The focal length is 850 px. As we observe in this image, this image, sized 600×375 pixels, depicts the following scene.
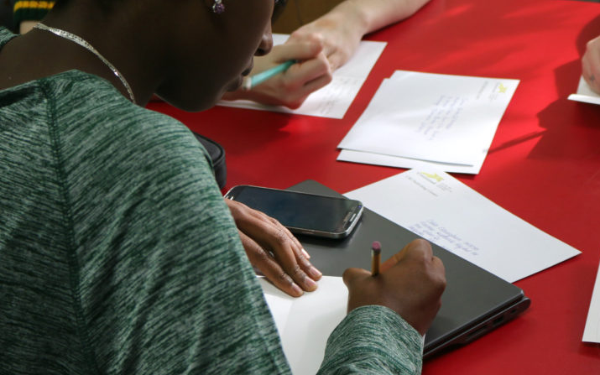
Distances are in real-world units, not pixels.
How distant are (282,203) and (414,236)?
18 centimetres

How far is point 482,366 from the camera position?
860 millimetres

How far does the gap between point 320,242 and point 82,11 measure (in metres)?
0.40

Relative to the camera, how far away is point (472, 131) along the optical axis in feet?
4.25

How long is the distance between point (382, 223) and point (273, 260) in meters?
0.17

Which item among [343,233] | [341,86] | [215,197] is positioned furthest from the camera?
[341,86]

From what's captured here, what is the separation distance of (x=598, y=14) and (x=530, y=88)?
35 centimetres

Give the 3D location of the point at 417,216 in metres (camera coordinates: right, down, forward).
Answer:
(0.15, 0.04, 1.10)

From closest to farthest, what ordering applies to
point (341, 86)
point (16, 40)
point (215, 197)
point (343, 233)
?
point (215, 197), point (16, 40), point (343, 233), point (341, 86)

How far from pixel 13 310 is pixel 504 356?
0.49 m

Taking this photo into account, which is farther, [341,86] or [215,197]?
[341,86]

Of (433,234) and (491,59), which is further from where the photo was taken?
(491,59)

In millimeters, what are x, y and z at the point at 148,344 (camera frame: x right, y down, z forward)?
(-112, 116, 626)

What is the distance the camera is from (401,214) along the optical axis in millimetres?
1112

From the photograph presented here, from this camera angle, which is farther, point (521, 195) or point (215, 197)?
point (521, 195)

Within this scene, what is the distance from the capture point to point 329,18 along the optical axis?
159cm

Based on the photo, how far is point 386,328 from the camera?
0.83 meters

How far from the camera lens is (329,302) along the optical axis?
0.93 metres

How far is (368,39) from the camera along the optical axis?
1.64 meters

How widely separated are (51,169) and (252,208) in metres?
0.46

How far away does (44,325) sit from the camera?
0.66 metres

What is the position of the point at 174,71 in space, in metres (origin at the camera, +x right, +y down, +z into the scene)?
(-0.13, -0.12, 0.88)

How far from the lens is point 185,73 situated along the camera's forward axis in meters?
0.89
